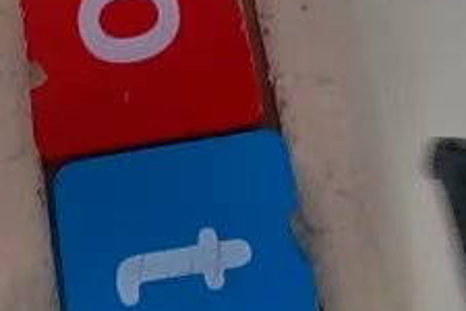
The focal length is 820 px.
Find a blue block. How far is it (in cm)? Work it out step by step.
Location: (185, 274)
Edges: (62, 297), (303, 257)
Size in pixels = √((303 − 62)² + (297 − 257)²) = 244 px
Real size ≈ 2.9 cm
Depth = focal length × real size / size in pixels = 820 × 2.9 / 244 = 9.7 cm
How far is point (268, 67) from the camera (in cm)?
10.9
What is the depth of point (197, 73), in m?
0.105
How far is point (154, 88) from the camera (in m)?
0.106
